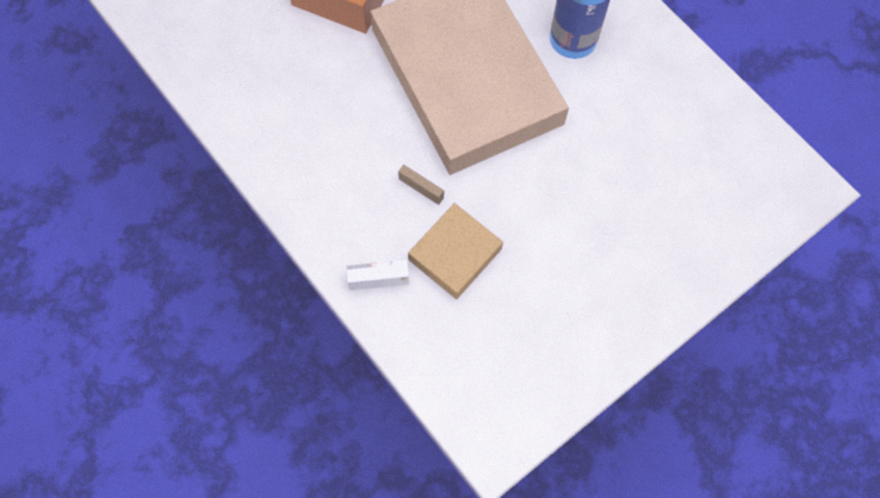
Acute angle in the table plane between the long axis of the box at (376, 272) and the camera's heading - 83 degrees
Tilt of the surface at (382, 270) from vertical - 90 degrees
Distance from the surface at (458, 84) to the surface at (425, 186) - 12 cm
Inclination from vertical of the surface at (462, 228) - 90 degrees
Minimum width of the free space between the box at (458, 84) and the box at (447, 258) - 4 cm
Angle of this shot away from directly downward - 20 degrees
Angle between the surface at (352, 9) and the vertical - 0 degrees
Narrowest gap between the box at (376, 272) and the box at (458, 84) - 12 cm
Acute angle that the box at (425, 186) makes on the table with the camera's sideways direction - 35 degrees
